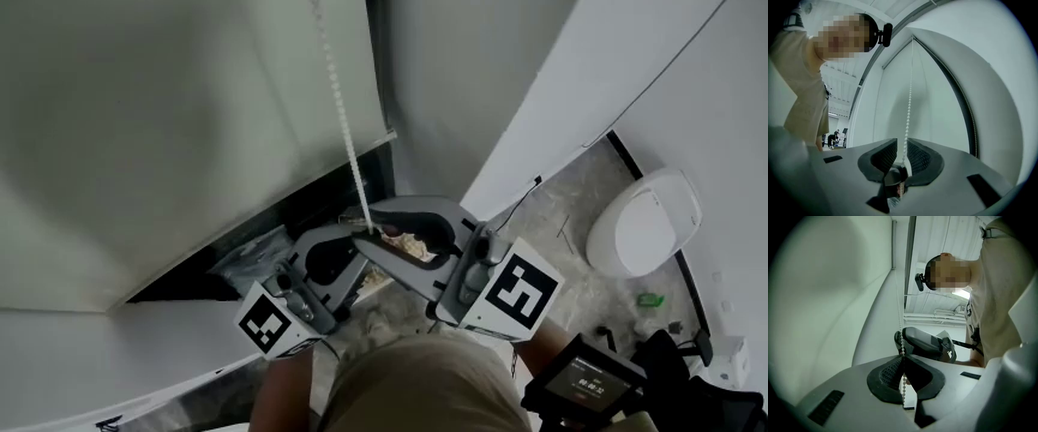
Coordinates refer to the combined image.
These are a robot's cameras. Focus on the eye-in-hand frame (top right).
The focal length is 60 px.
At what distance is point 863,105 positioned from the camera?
26.70 inches

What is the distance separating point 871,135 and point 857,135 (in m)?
0.154

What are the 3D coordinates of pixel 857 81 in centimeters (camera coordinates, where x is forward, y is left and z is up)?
(157.9, 133.8, 71.8)

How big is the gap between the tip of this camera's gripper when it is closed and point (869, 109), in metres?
0.731

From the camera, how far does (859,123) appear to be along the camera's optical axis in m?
0.585

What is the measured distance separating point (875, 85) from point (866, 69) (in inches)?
33.04

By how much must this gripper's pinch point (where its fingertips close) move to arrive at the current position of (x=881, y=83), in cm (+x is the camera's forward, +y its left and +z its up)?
(87.9, 34.6, 43.3)

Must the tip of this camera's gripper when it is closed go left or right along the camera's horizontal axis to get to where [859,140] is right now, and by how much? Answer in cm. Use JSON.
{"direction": "left", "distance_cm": 42.1}

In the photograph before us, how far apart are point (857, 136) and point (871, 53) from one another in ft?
4.783

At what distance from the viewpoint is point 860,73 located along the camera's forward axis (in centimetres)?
136.7

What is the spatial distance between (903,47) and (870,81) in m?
0.770

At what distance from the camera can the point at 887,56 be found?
98.6 cm

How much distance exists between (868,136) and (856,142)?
14.5cm

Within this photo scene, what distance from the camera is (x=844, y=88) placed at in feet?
5.538

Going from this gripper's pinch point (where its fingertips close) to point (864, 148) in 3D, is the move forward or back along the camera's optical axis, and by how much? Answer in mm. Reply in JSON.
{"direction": "back", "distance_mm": 48}

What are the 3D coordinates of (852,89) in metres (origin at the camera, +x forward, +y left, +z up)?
(1.769, 1.691, 0.591)

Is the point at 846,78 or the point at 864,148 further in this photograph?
the point at 846,78

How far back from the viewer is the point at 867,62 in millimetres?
1162

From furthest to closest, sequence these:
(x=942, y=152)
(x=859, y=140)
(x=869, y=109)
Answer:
(x=869, y=109) > (x=859, y=140) > (x=942, y=152)

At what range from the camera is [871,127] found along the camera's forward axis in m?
0.663

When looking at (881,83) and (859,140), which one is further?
(881,83)

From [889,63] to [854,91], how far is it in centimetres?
168.6

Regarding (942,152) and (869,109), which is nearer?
(942,152)

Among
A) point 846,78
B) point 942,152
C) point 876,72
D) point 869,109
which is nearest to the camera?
point 942,152

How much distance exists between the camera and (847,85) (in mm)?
1632

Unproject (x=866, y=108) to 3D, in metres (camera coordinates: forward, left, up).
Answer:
(0.702, 0.426, -0.026)

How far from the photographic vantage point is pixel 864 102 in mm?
701
